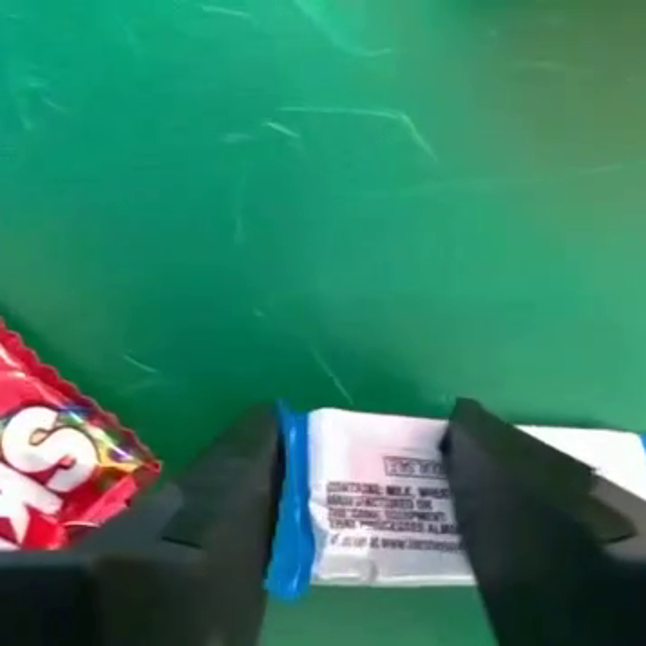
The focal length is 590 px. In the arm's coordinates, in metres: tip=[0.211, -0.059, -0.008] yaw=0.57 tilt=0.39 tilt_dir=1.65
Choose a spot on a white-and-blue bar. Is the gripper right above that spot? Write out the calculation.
White-and-blue bar: at (391, 489)
Going straight down, the gripper lands at: (370, 426)
Offset right in the picture ≈ 0.000 m
Offset up in the picture ≈ -0.008 m
Picture right, in the arm's axes = (cos(yaw), sin(yaw)) = (cos(0.57), sin(0.57)) = (0.842, 0.540)
Picture up, in the arm's axes = (-sin(yaw), cos(yaw)) = (-0.540, 0.842)
Move = offset right * picture right + offset up * picture up = 0.000 * (0.842, 0.540) + (-0.008) * (-0.540, 0.842) = (0.004, -0.007) m
Target = tip + move = (0.211, -0.059) + (0.004, -0.007) = (0.215, -0.066) m
Distance to move = sqrt(0.004^2 + (-0.007)^2) = 0.008 m
Lined up (within 0.02 m)? 0.008 < 0.02, so yes
